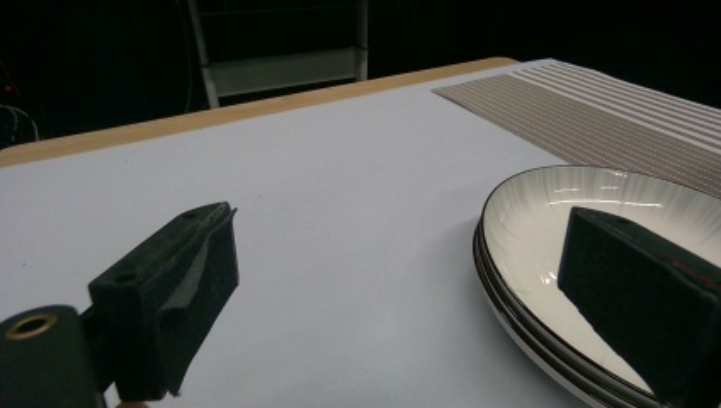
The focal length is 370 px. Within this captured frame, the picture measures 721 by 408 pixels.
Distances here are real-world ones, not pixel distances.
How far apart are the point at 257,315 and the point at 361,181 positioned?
0.516 feet

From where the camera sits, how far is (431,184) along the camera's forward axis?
0.327 m

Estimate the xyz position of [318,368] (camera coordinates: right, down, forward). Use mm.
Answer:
(-21, 84, 188)

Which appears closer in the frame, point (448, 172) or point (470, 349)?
point (470, 349)

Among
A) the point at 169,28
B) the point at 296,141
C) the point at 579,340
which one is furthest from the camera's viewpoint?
the point at 169,28

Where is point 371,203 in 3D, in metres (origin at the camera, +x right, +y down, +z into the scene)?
(0.010, 0.000, 0.304)

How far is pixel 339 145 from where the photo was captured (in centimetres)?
38.1

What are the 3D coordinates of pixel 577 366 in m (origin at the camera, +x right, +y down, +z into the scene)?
(0.091, 0.068, 0.152)

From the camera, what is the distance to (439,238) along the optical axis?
271 mm

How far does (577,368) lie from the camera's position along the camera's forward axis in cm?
15.2

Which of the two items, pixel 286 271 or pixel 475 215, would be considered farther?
pixel 475 215

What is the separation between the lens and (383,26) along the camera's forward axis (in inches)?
66.27

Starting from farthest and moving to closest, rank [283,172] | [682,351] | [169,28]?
[169,28], [283,172], [682,351]

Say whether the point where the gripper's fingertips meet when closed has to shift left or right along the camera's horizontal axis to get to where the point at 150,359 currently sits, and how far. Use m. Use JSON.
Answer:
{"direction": "left", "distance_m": 0.046}

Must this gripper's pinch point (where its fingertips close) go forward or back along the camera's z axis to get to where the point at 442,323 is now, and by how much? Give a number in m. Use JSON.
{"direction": "forward", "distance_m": 0.100}

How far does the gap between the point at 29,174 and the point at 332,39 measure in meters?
1.594

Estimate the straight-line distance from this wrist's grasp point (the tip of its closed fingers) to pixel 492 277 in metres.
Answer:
0.103

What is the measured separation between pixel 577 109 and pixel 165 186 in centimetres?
47.3

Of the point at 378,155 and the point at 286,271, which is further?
the point at 378,155

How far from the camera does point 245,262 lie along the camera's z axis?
0.806ft

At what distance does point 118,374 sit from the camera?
62 mm

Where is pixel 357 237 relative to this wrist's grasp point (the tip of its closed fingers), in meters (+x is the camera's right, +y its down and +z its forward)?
(-0.011, 0.018, 0.158)

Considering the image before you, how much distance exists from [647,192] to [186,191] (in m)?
0.353

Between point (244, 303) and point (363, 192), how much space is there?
0.139m

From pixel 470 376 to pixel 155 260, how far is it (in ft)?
0.564

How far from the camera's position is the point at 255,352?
19.2 centimetres

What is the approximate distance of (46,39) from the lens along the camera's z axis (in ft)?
4.274
